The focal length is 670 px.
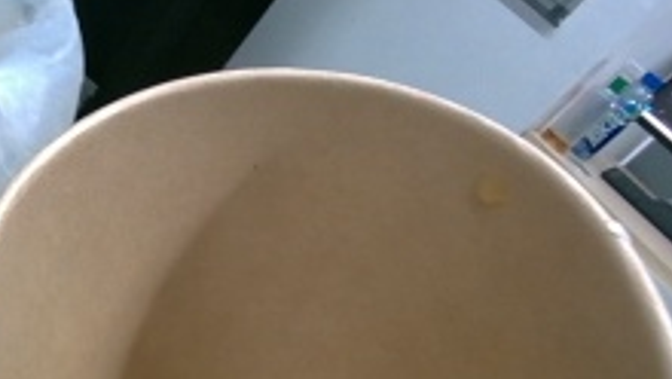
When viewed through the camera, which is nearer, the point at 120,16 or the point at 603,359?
the point at 603,359

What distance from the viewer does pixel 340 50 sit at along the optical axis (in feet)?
5.414

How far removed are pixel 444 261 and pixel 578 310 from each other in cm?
2.3

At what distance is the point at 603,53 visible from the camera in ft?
4.456

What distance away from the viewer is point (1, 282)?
6.9 centimetres

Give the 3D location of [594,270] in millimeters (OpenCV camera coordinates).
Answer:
(30, 10, 84)

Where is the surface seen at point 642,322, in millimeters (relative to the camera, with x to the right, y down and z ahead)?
(32, 14, 77)

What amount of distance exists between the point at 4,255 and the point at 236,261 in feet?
0.180

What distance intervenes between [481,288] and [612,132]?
1.539m

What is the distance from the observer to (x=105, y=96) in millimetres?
1613

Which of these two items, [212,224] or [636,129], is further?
[636,129]

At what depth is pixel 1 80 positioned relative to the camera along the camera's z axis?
7.12 inches

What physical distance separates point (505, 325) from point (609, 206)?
1.422m

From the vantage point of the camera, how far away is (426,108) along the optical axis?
0.095 meters

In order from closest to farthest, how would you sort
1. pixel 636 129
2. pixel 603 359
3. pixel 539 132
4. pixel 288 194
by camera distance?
pixel 603 359 → pixel 288 194 → pixel 539 132 → pixel 636 129

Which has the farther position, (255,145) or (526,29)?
(526,29)

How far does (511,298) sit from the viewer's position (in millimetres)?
95

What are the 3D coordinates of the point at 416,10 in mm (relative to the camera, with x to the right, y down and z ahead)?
(169, -391, 1549)

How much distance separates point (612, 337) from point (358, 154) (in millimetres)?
41

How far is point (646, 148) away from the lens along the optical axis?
76.61 inches

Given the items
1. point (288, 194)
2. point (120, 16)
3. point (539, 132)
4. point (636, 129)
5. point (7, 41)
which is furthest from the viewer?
point (636, 129)

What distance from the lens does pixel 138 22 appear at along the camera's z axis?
1543 mm

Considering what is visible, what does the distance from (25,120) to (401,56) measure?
142.7cm
